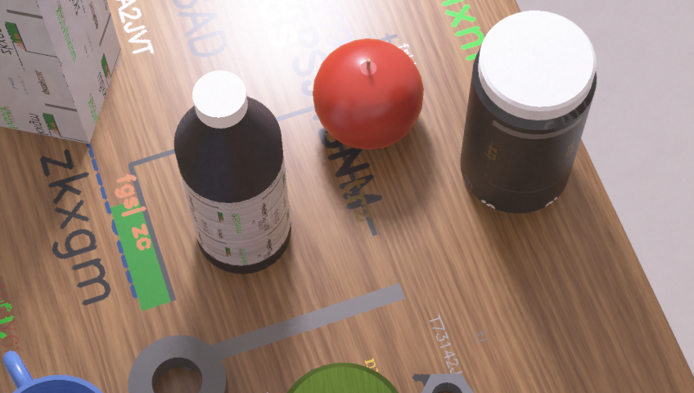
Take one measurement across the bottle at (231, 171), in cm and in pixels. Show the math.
Actual size: about 6.2 cm
Endpoints: (183, 184), (283, 159)
Size in pixels = sqrt((283 - 183)^2 + (184 - 159)^2) = 103 px
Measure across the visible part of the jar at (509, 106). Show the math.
Actual size: about 7.3 cm
Endpoints: (469, 95), (583, 128)
Size in pixels = sqrt((583 - 469)^2 + (128 - 95)^2) = 119 px
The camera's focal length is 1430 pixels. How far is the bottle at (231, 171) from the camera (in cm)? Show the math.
Distance from the camera = focal length * actual size / size in pixels = 1430 * 6.2 / 103 = 86.1 cm
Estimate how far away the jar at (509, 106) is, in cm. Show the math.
Distance from the camera = focal length * actual size / size in pixels = 1430 * 7.3 / 119 = 87.7 cm
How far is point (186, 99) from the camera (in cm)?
101.4
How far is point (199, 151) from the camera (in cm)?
82.8
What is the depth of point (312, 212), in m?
0.98
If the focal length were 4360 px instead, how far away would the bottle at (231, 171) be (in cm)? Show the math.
Distance from the camera = focal length * actual size / size in pixels = 4360 * 6.2 / 103 = 262.4 cm
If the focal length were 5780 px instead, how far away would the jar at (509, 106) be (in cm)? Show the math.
Distance from the camera = focal length * actual size / size in pixels = 5780 * 7.3 / 119 = 354.6 cm
